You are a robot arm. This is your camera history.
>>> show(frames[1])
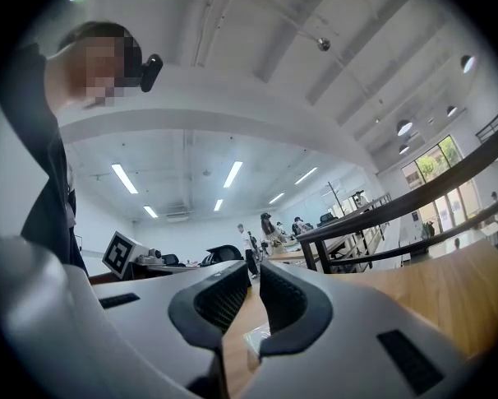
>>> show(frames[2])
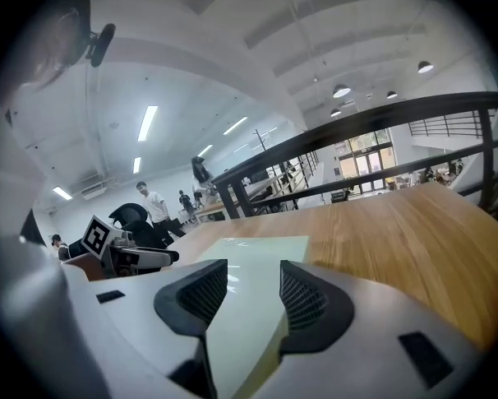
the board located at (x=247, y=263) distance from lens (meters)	0.20
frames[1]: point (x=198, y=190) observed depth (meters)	4.66
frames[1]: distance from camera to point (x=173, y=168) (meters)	3.24
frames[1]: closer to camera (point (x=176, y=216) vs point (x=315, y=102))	point (x=315, y=102)
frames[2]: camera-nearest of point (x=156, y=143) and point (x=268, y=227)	point (x=268, y=227)
